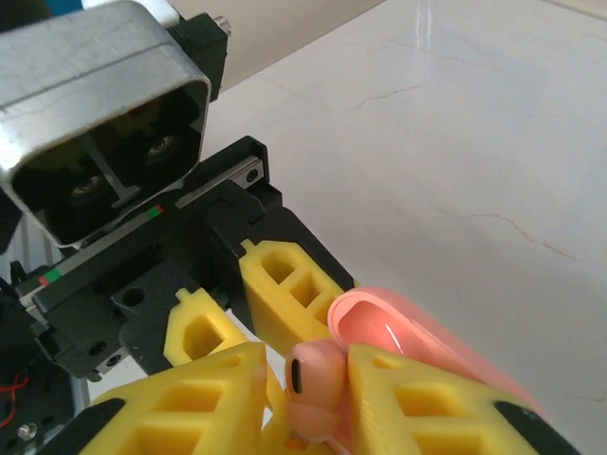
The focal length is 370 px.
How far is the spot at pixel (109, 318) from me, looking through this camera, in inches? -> 4.6 inches
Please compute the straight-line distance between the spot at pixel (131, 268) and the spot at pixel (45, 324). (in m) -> 0.033 meters
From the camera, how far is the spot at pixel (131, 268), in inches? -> 4.4 inches
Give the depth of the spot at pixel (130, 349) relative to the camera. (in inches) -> 3.9 inches
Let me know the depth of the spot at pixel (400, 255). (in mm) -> 344 millimeters
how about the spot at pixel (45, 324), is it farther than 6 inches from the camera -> no
